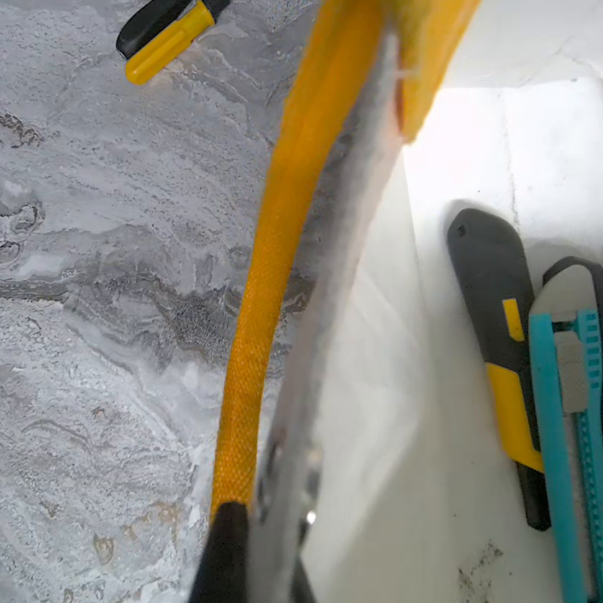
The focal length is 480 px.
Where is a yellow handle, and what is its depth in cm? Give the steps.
Pixel: (172, 41)
Opposite edges: (127, 79), (209, 10)
Span in pixels = √((209 − 127)² + (79 − 10)²) = 107 px
Real span ≈ 7.5 cm
Distance = focal length × real span ÷ span in pixels = 480 × 7.5 ÷ 107 = 33.6 cm
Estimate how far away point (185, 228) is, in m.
0.332
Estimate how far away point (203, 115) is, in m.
0.347
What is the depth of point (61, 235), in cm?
35.4
